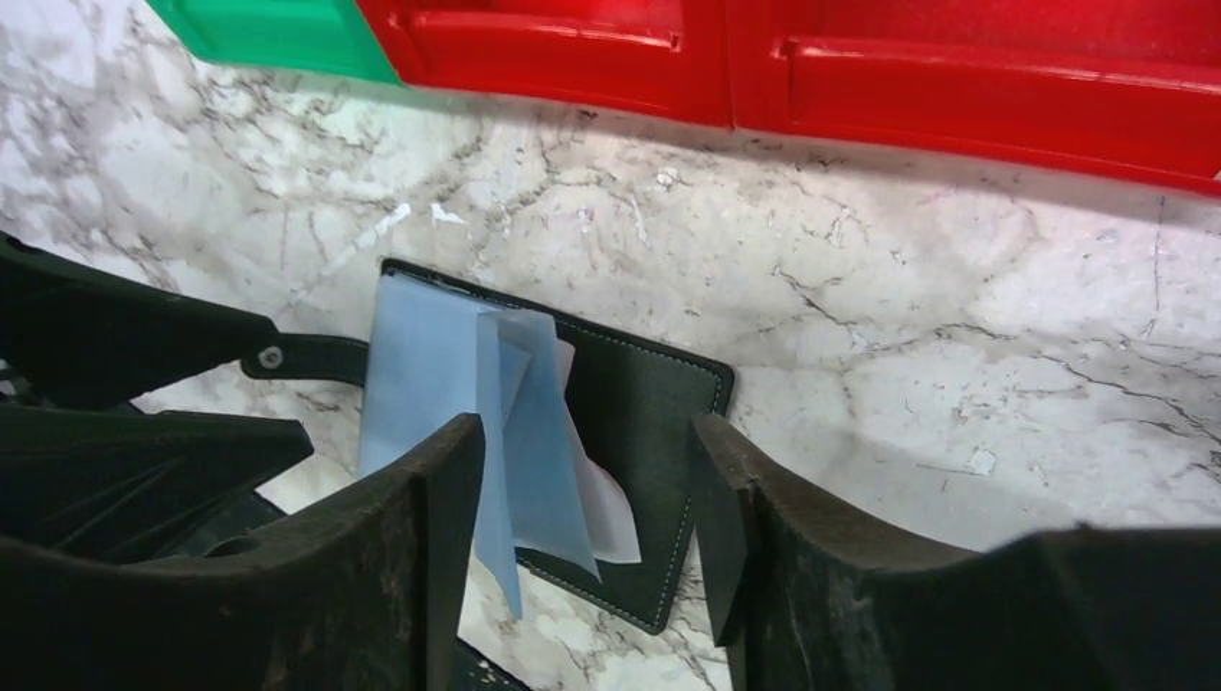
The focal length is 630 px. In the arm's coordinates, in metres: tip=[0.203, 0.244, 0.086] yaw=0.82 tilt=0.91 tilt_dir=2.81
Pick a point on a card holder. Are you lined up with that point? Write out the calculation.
Card holder: at (642, 385)
Spot straight below the gripper: (690, 389)
Error right in the image ≈ -0.018 m
Error up in the image ≈ 0.001 m
Image right, in the arm's axes = (cos(yaw), sin(yaw)) = (cos(0.82), sin(0.82)) = (0.682, 0.731)
Image up, in the arm's axes = (-sin(yaw), cos(yaw)) = (-0.731, 0.682)
Move = error right × image right + error up × image up = -0.018 × (0.682, 0.731) + 0.001 × (-0.731, 0.682) = (-0.013, -0.012) m
Target = tip + move = (0.203, 0.244) + (-0.013, -0.012) = (0.190, 0.232) m
Length of the move = √((-0.013)² + (-0.012)²) = 0.018 m
Lined up (within 0.02 m)? 0.018 < 0.02, so yes
